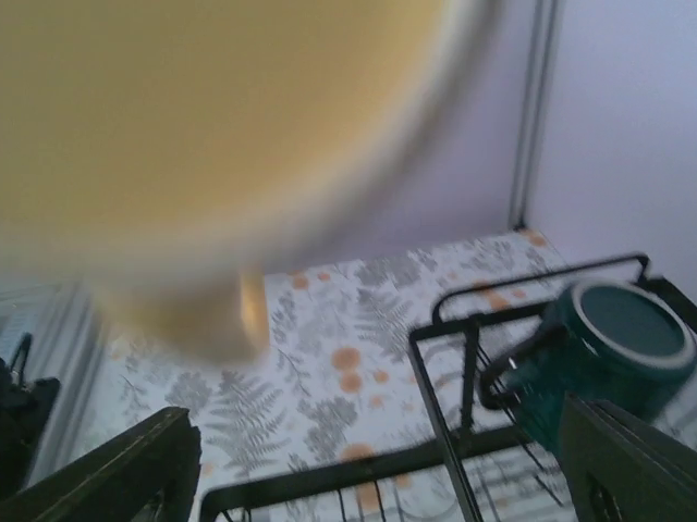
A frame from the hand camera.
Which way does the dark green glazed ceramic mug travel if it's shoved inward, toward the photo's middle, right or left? left
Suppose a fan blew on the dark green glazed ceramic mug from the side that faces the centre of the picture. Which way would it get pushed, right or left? right
